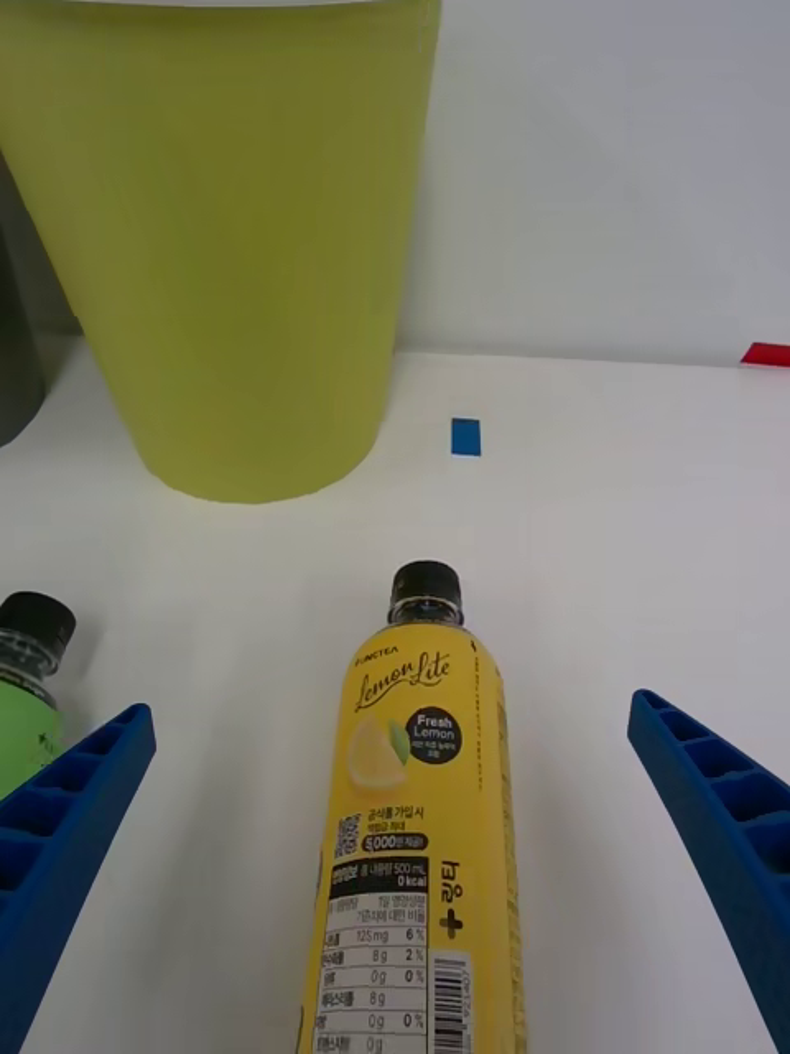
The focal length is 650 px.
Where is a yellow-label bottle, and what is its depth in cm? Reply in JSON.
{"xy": [418, 824], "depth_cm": 18.9}
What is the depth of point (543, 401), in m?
0.45
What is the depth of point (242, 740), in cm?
27.0
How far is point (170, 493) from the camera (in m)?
0.37
